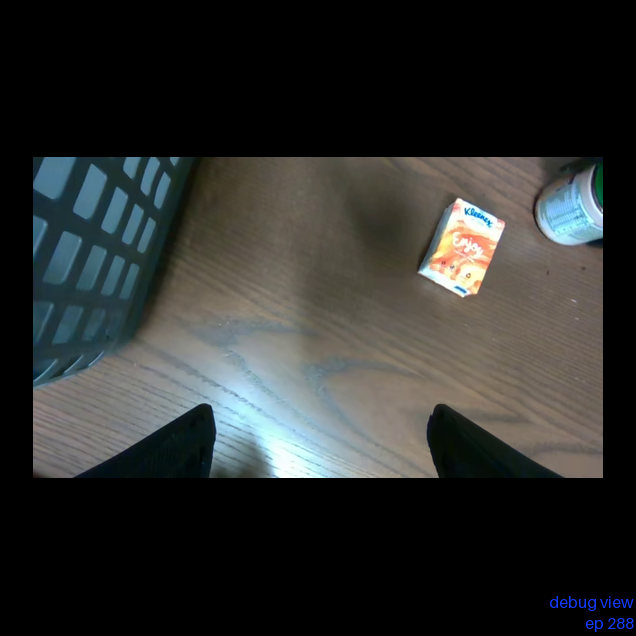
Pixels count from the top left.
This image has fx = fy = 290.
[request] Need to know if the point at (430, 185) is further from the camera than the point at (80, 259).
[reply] yep
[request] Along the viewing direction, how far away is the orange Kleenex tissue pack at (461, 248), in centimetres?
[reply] 24.9
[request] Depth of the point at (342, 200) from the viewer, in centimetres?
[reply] 27.8
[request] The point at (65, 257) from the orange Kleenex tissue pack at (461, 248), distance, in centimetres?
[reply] 27.3
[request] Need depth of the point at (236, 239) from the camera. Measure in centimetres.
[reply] 26.8
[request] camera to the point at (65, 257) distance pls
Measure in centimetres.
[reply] 14.2
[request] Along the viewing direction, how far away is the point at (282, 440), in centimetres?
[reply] 25.7
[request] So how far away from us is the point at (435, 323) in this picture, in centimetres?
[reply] 27.4
